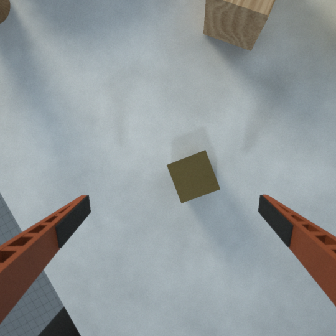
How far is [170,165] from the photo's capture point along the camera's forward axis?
0.159 m

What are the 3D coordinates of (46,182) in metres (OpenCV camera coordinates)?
(-0.119, 0.014, 0.208)

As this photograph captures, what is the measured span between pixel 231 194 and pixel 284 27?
0.495 feet

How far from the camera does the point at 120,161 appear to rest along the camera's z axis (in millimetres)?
197

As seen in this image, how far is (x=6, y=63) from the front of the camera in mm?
208

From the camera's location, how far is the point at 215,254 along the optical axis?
189 mm

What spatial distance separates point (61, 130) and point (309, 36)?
0.783ft

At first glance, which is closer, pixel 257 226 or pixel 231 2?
pixel 231 2

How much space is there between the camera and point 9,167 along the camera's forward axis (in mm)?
212

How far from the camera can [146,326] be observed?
20.1 centimetres

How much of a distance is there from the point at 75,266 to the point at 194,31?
24.9cm

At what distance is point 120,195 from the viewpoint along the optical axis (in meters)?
0.199

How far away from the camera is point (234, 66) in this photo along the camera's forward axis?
18.1cm

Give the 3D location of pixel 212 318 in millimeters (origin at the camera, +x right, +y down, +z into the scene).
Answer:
(42, 141, 192)

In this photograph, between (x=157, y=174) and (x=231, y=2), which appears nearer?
(x=231, y=2)

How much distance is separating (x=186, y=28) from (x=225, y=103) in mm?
75

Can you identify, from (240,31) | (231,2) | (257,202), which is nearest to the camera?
(231,2)
